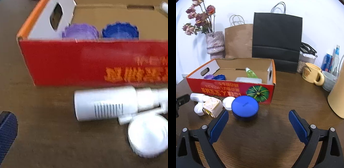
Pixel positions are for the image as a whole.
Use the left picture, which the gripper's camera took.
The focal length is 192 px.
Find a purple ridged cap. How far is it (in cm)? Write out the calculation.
Location: (79, 31)
Opposite edges: (62, 31), (98, 31)
Apparent span = 98 − 62 = 36 px
True span ≈ 5.4 cm
Depth = focal length × true span ÷ apparent span = 192 × 5.4 ÷ 36 = 28.8 cm
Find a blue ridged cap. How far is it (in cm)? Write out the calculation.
Location: (119, 30)
Opposite edges: (101, 30), (138, 30)
Apparent span = 138 − 101 = 37 px
True span ≈ 5.4 cm
Depth = focal length × true span ÷ apparent span = 192 × 5.4 ÷ 37 = 28.0 cm
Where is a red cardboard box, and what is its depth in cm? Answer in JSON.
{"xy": [149, 62], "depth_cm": 19.0}
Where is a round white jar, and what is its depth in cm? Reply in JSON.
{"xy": [150, 136], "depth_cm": 15.4}
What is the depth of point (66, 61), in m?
0.19
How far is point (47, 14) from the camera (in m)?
0.26
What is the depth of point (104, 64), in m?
0.20
